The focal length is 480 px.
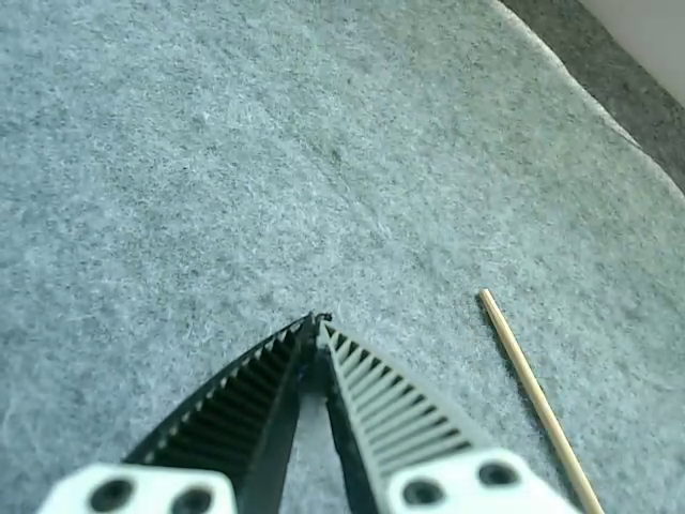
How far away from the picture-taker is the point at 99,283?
162 millimetres

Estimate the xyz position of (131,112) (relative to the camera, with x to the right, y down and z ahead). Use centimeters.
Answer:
(-8.4, -5.8, 19.3)

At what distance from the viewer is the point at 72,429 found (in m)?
0.142

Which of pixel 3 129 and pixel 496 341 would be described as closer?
pixel 3 129

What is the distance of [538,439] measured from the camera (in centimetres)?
20.0

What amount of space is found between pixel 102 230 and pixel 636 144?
0.328m

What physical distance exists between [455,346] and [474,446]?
0.123m

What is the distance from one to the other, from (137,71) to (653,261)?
28.7cm

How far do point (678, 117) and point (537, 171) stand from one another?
177 millimetres

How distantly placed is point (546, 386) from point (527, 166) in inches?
4.86

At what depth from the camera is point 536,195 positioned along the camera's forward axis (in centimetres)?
26.4

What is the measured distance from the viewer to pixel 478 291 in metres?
0.220

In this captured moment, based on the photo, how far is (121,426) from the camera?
5.79 inches

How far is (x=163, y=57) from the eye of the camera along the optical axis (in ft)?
0.689

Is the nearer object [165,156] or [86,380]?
[86,380]

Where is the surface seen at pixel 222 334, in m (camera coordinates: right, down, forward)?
(-0.042, 0.027, 0.170)

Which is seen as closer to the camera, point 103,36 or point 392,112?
point 103,36

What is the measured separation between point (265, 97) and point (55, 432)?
156 mm

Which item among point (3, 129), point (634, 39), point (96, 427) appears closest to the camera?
point (96, 427)

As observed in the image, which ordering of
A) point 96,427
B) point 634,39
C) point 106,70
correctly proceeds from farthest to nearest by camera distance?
point 634,39 → point 106,70 → point 96,427

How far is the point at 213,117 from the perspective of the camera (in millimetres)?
207

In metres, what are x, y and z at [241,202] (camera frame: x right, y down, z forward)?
(-0.041, -0.022, 0.194)

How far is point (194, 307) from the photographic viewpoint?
17.0cm
